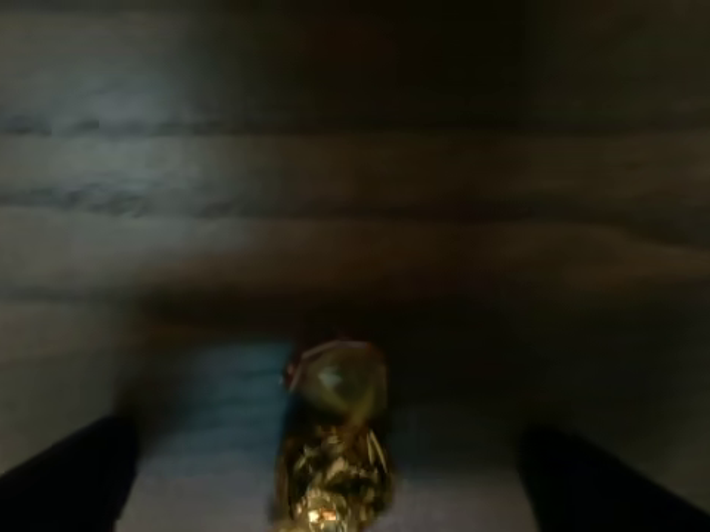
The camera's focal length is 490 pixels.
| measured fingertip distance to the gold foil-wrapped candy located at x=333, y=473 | 1.5 centimeters |
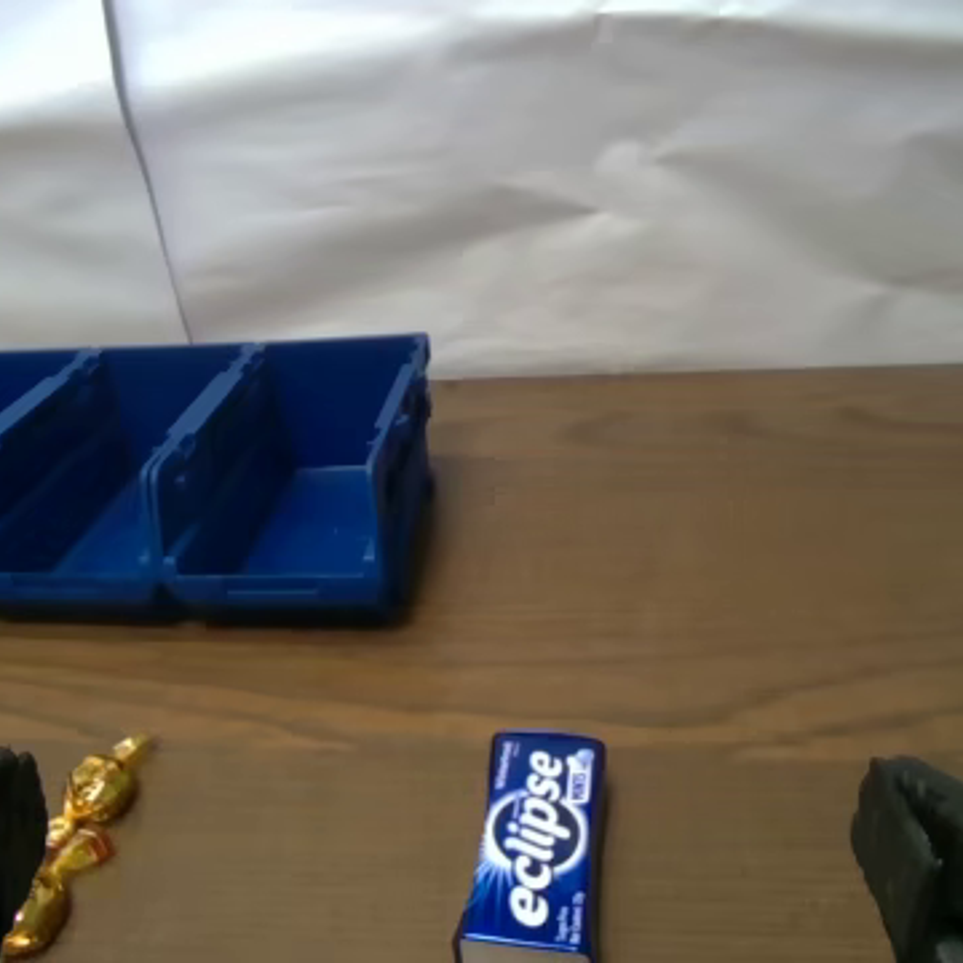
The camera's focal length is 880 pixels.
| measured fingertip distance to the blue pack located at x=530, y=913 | 16.9 centimeters |
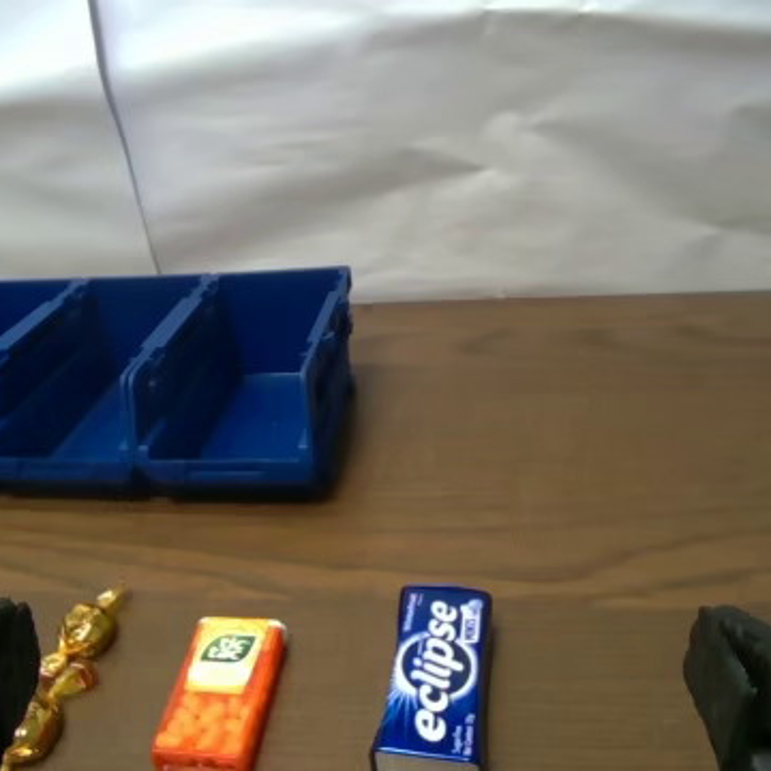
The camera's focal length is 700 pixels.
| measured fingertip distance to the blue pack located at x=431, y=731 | 16.9 centimeters |
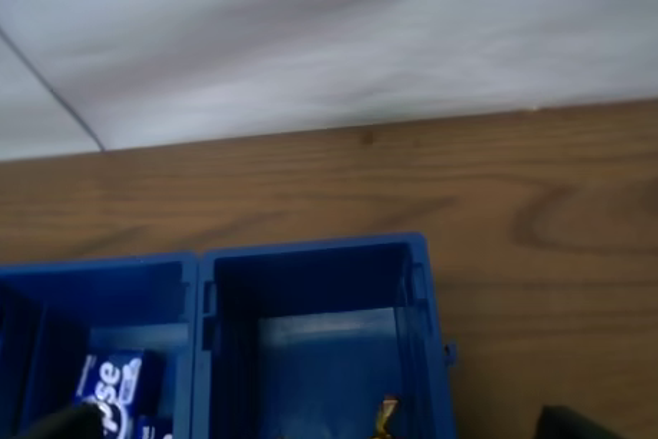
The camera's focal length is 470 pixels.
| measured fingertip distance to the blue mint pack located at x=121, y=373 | 17.6 centimeters |
